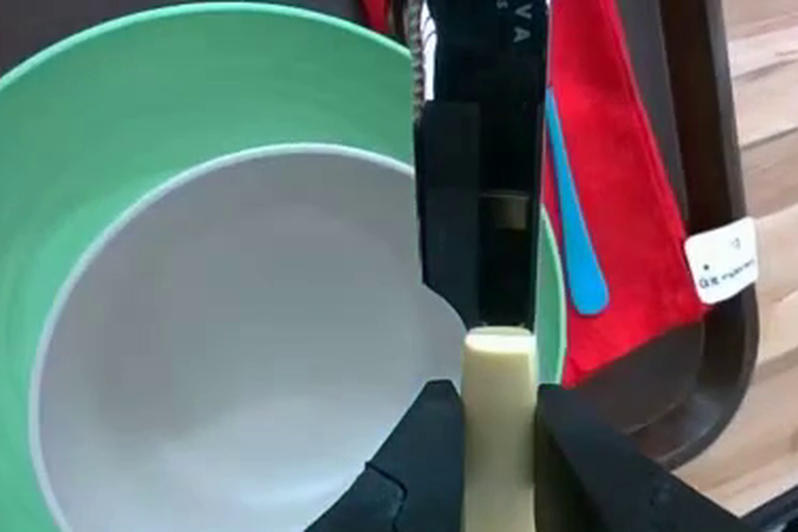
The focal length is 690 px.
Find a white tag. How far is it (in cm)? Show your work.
Location: (722, 261)
Endpoints: (716, 229), (738, 293)
Size in pixels = √((738 − 716)² + (293 − 229)²) = 68 px
Actual size ≈ 3.6 cm
Distance from the camera = focal length × actual size ÷ size in pixels = 690 × 3.6 ÷ 68 = 36.5 cm
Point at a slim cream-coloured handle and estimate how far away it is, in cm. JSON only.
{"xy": [499, 469], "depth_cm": 9.7}
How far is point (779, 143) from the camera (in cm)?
39.0
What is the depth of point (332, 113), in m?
0.272
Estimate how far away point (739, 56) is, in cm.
36.8
